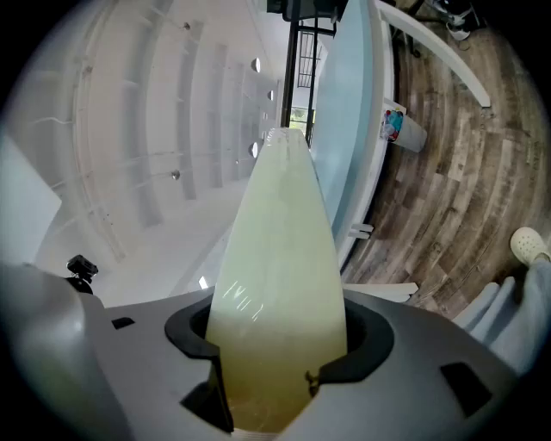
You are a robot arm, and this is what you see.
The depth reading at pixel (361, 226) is 46.0 in.
